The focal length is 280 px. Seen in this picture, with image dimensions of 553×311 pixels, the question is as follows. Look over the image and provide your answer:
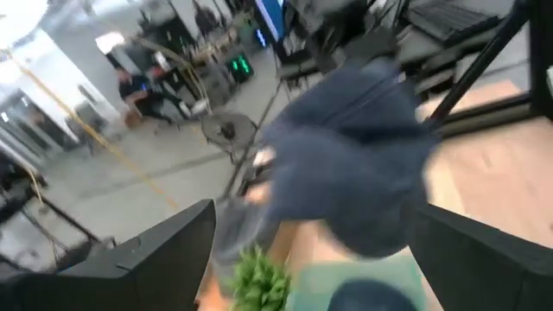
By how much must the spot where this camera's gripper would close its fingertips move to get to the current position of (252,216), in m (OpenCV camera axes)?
(-0.063, 0.098, 0.455)

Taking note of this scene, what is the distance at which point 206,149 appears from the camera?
3607 mm

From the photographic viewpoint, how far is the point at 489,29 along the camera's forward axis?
0.77 metres

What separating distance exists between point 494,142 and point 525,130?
2.31 inches

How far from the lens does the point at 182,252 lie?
0.258 ft

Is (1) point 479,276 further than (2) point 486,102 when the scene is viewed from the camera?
No

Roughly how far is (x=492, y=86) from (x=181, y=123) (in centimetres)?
484.6

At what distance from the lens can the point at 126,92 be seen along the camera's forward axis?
464.0 cm

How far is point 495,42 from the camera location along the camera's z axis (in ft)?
1.66

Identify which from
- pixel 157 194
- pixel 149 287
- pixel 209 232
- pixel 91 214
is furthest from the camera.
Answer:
pixel 91 214

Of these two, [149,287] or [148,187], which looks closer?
[149,287]

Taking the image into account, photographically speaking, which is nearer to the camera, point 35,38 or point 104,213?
point 104,213

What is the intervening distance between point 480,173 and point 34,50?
6069 mm

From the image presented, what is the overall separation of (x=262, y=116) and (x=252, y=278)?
10.705 ft

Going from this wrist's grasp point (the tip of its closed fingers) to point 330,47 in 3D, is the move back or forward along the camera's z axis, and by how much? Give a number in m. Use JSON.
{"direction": "forward", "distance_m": 0.272}

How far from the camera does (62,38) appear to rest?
14.784ft

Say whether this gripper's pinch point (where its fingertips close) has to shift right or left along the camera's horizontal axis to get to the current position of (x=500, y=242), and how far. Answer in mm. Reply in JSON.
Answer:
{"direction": "right", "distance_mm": 44}

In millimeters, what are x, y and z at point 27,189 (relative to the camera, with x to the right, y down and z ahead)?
(-1985, 248, 2183)

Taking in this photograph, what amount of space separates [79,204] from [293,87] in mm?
4345

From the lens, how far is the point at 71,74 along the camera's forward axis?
4754mm

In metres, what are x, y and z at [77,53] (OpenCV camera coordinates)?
(-3.376, -1.747, 4.636)

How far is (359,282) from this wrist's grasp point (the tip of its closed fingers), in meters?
0.39

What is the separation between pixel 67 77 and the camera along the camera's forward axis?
4.74 meters

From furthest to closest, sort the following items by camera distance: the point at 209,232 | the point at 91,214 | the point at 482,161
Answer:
the point at 91,214
the point at 482,161
the point at 209,232

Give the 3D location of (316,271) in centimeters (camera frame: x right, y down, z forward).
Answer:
(6.3, 19.0, 46.7)

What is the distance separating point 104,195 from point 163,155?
0.99 meters

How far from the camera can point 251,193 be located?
827 millimetres
